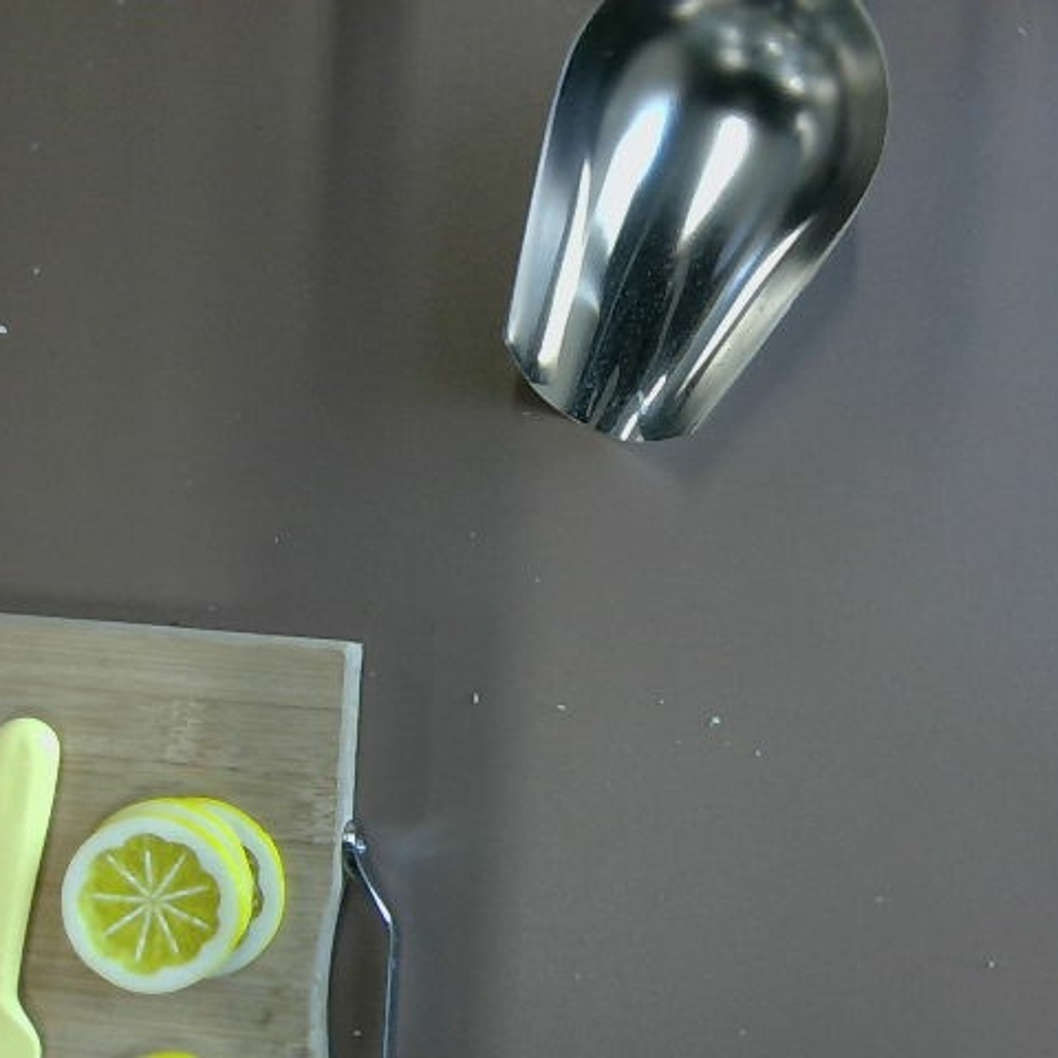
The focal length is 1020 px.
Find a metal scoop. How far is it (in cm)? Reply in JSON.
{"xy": [717, 126], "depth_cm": 31.5}
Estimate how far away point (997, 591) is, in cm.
34.0
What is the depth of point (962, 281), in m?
0.338
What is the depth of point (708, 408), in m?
0.319
